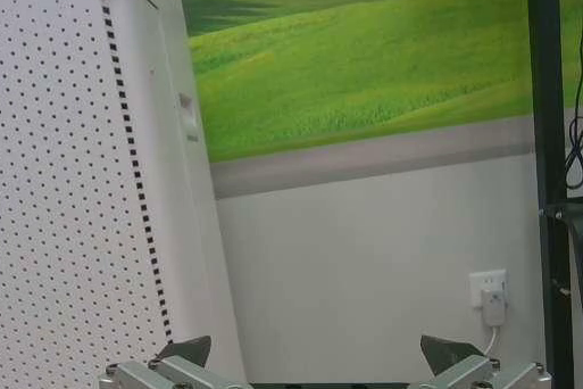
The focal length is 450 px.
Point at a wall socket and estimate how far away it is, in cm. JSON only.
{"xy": [482, 280], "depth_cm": 102.4}
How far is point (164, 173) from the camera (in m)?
0.568
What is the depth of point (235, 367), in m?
0.800
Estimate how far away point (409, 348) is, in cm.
107.2
